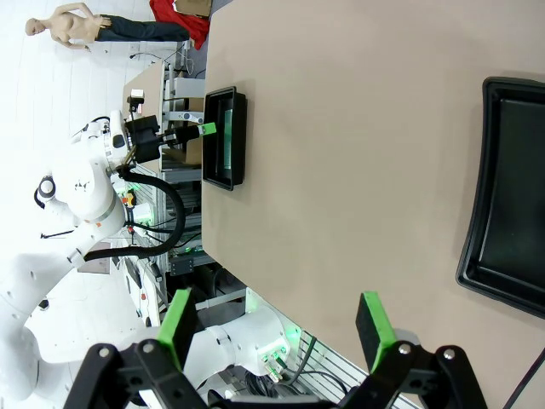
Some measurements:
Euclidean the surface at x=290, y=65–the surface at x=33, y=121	289cm
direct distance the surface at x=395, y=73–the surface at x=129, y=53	320cm
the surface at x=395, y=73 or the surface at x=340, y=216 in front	The surface at x=395, y=73
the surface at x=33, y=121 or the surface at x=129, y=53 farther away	The surface at x=129, y=53
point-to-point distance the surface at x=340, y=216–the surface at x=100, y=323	310cm
